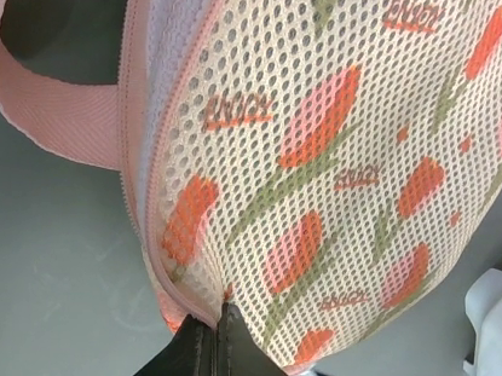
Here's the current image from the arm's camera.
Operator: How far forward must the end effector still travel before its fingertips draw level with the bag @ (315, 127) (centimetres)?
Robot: 2.8 cm
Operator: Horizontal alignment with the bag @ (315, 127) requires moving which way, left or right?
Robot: right
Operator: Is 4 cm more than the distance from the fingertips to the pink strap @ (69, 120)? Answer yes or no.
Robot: no
